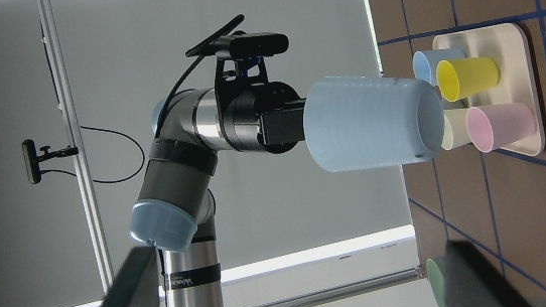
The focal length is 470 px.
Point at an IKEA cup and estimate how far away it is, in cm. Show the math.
Location: (461, 78)
Opposite edges: (466, 58), (470, 94)
Span in the image = √((470 - 466)² + (94 - 58)²) = 36 px
Actual span ≈ 6.4 cm
Distance from the camera = focal length × actual span / span in the image = 470 × 6.4 / 36 = 83.6 cm
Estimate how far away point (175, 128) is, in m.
0.57
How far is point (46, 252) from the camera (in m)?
2.44
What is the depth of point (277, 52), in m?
0.52
